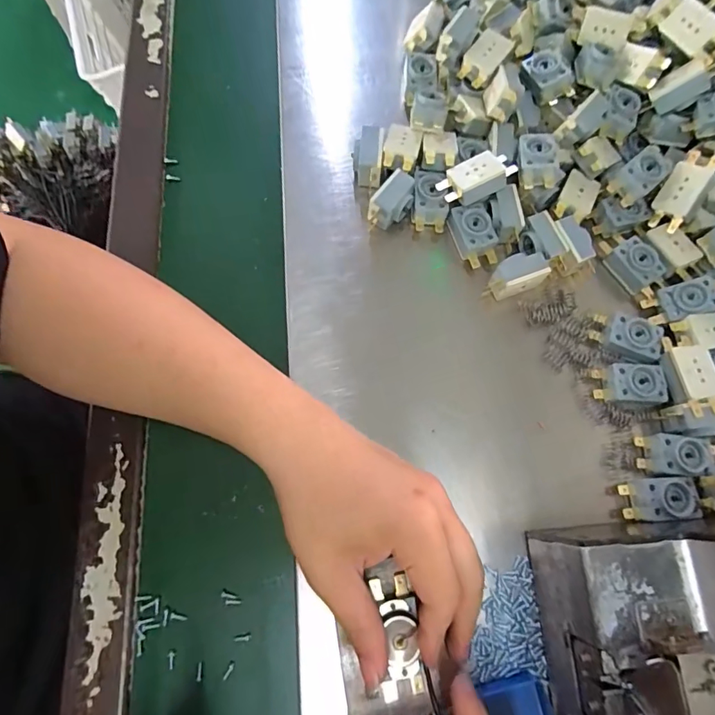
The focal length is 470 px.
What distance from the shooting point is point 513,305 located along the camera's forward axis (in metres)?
0.354

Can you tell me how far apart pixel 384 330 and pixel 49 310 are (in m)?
0.205

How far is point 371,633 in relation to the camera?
0.791ft

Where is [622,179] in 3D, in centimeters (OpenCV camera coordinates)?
(20.3, -13.7, 35.0)

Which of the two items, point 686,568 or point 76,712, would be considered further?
point 76,712

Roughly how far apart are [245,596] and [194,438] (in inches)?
4.34

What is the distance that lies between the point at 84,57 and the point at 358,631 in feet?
5.944

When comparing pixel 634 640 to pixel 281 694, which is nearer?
pixel 634 640

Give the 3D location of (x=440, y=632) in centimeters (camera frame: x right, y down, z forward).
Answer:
(4.2, 13.8, 23.6)

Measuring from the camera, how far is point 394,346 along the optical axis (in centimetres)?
33.6

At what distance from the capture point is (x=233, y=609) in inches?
12.00

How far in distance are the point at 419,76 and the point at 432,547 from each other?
0.368 meters

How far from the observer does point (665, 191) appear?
0.351 m

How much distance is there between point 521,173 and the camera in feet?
1.136

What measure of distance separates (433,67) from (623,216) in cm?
20.0

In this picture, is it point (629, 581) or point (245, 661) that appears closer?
point (629, 581)

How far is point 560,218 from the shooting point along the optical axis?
1.161 ft

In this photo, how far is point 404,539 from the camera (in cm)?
22.6

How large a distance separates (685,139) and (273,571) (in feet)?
1.495

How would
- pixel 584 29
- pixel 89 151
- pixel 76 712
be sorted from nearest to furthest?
pixel 76 712
pixel 584 29
pixel 89 151

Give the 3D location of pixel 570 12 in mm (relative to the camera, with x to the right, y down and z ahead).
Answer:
(183, -296, 391)

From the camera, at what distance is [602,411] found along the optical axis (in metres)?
0.329

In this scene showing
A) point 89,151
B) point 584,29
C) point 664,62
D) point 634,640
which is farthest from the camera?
point 89,151
